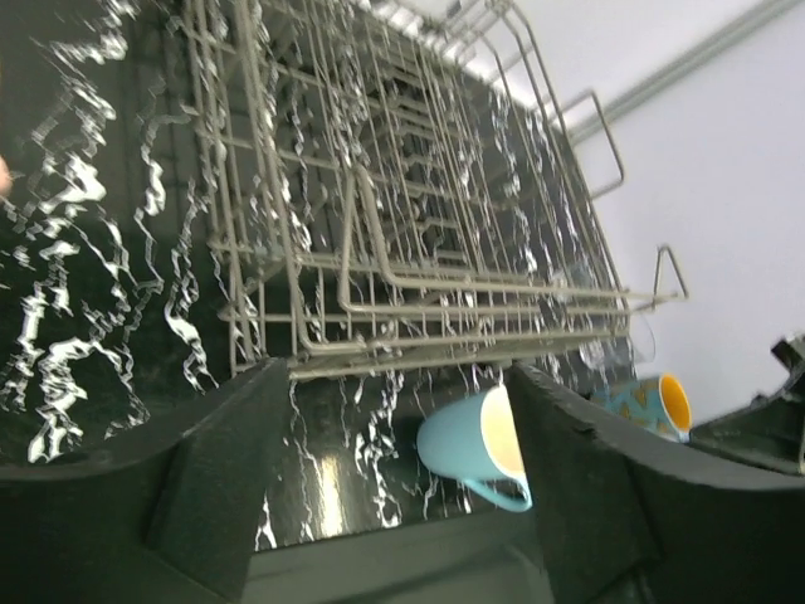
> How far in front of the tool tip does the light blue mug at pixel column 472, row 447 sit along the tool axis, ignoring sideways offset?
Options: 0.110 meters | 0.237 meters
0.110 meters
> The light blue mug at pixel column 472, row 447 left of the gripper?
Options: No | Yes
No
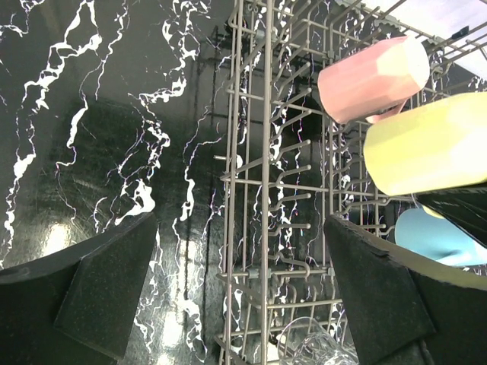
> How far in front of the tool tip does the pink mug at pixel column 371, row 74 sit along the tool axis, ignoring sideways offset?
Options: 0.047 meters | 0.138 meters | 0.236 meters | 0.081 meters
0.236 meters
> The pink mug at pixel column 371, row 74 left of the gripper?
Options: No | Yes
No
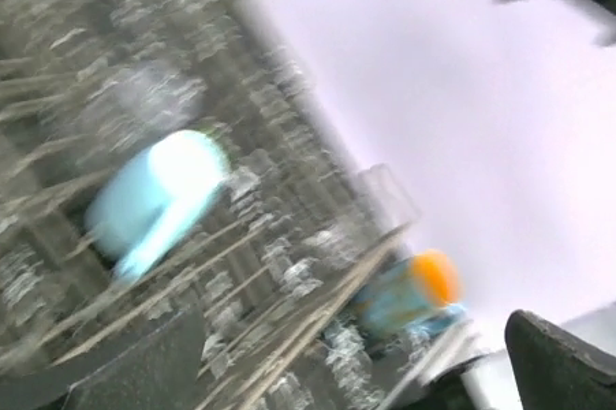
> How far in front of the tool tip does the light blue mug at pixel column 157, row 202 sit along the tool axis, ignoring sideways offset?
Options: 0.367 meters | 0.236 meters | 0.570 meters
0.236 meters
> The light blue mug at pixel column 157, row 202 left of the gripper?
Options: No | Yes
Yes
